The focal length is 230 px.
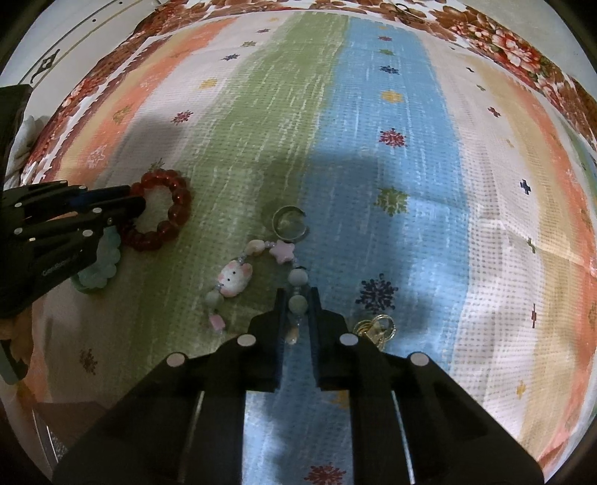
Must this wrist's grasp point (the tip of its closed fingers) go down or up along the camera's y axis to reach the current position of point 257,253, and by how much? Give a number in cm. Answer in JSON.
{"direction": "up", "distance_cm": 2.9}

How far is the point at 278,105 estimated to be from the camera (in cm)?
17.1

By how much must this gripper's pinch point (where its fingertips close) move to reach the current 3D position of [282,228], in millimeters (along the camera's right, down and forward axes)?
(-10, -44, 4)

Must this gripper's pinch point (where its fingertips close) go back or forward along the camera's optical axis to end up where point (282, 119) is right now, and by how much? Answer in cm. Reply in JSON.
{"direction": "forward", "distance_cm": 3.5}

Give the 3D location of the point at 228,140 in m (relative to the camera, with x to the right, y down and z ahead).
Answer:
(-0.055, -0.079, 0.161)

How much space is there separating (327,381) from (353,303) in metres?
0.057

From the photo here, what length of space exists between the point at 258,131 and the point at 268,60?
12.9cm

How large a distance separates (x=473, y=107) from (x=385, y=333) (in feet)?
0.834

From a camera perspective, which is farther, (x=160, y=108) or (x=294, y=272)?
(x=160, y=108)

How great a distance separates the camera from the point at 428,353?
0.338ft

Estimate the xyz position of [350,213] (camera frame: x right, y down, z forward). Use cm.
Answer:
(3.1, -1.7, 13.4)

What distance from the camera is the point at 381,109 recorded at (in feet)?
0.535

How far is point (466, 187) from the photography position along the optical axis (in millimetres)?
134

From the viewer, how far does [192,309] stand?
0.396 feet

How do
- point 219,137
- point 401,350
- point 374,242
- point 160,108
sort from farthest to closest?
1. point 160,108
2. point 219,137
3. point 374,242
4. point 401,350

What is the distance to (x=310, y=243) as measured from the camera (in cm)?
13.0

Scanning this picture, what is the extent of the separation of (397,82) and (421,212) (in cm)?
15.4

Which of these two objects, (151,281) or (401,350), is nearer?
(401,350)

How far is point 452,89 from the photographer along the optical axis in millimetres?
176

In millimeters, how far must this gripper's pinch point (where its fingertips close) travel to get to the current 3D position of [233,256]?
48

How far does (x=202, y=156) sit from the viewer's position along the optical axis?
0.158 m

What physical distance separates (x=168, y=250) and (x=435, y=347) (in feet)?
0.578

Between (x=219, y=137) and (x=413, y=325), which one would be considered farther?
(x=219, y=137)

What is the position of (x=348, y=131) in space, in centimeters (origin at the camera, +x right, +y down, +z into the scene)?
(3.8, -8.3, 15.6)

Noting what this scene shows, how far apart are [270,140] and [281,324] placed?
0.129m

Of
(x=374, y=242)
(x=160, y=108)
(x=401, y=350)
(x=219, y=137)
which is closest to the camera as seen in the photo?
(x=401, y=350)

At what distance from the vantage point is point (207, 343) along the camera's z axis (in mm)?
114
